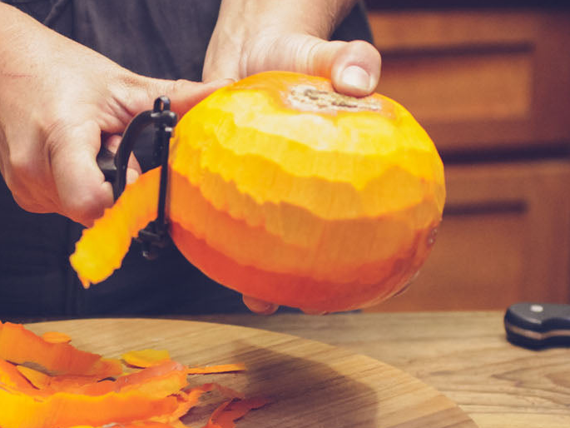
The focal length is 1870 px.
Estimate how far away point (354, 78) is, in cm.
100.5
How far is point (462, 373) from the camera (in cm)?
116.1
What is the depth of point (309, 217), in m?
0.969
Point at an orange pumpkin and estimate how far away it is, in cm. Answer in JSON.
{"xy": [289, 196], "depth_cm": 96.7}
